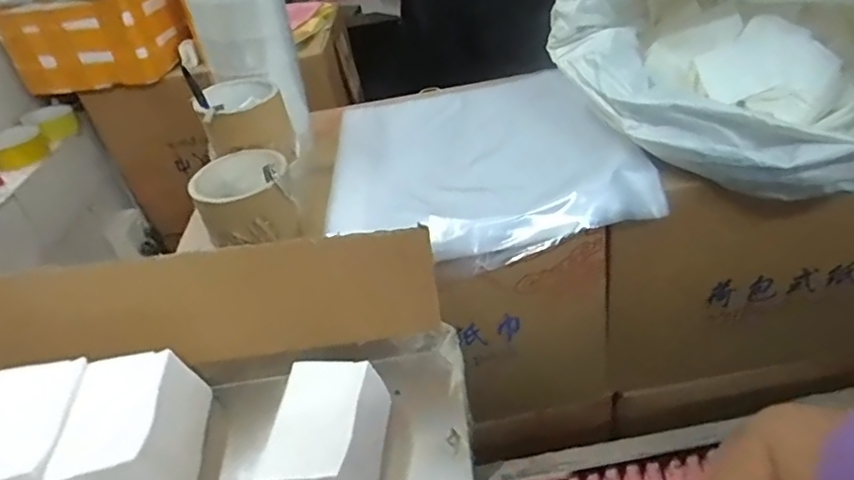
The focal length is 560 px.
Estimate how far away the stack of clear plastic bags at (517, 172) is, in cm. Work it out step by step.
Edges: (326, 234), (660, 172)
Actual size ≈ 46.0 cm
Apparent size = sqrt((660 - 326)^2 + (234 - 172)^2) = 340 px
Depth = focal length * actual size / apparent size = 560 * 46.0 / 340 = 75.8 cm
